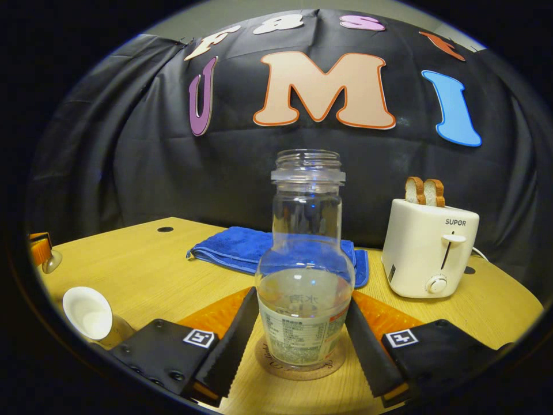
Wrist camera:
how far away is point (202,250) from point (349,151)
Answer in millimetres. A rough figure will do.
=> Approximately 429 millimeters.
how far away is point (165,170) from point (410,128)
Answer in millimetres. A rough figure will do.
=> Approximately 879 millimeters.
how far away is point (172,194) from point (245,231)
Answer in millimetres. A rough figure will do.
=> Approximately 410 millimeters.
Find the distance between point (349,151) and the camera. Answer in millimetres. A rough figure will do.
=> Approximately 404 millimeters.
